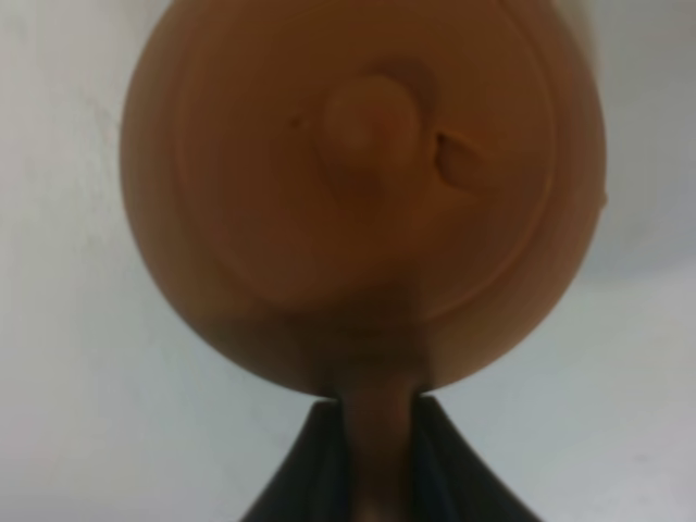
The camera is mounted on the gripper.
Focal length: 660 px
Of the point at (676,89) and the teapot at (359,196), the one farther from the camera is the point at (676,89).
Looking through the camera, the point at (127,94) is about 17.1 centimeters away.
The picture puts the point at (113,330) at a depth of 20.3 centimeters.
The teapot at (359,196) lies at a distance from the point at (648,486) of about 15.3 centimeters.
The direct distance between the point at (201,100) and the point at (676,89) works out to 12.8 centimeters.
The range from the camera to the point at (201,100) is 15.7 centimeters.
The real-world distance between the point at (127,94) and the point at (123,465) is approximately 12.2 centimeters.
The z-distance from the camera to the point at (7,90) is 17.9 centimeters.
